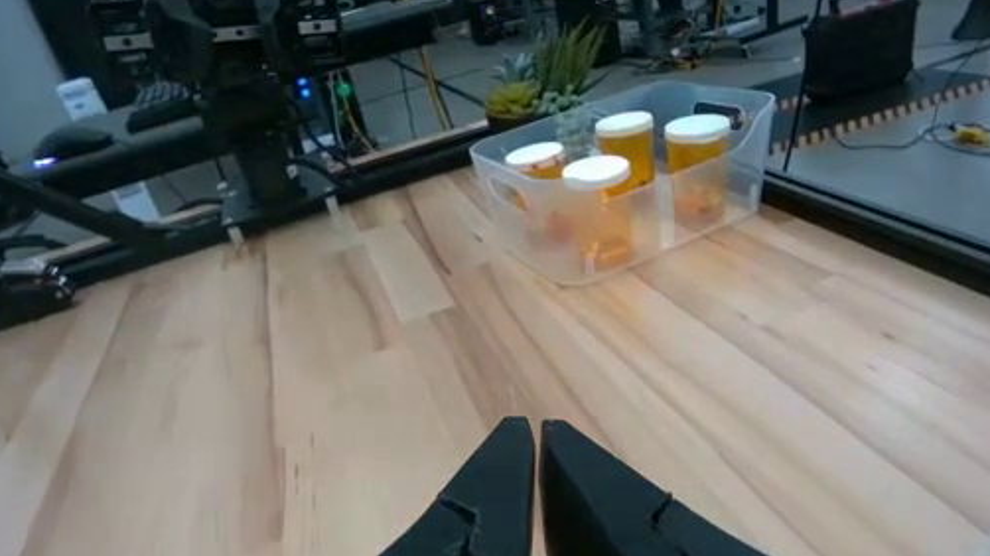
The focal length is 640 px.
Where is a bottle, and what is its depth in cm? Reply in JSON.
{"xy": [596, 174], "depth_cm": 42.7}
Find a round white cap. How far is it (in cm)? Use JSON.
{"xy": [697, 129], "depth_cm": 45.8}
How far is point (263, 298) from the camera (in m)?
0.541
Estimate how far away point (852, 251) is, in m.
0.410
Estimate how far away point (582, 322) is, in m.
0.405
